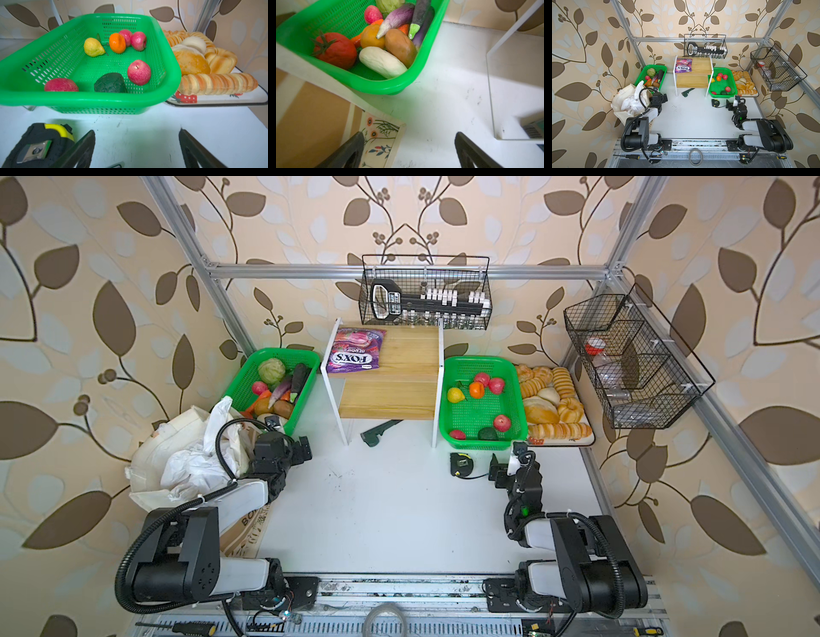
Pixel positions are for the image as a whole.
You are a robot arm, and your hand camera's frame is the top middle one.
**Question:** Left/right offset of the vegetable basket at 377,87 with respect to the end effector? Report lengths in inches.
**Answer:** Looks like 1.4 in left.

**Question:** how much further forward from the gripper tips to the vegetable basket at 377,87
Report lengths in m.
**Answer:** Estimated 0.036 m.

